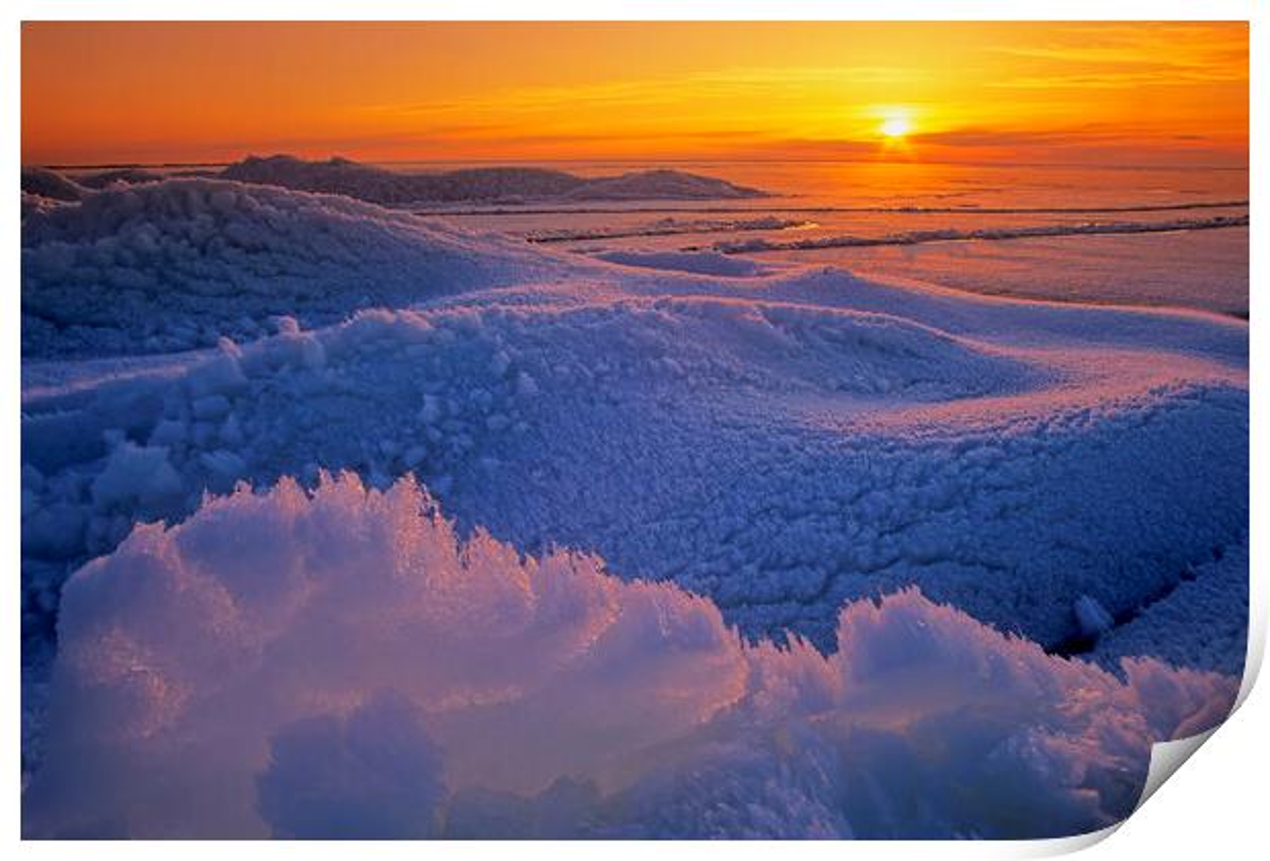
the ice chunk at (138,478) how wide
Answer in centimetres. 16.0 cm
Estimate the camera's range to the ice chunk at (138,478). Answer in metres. 3.033 m
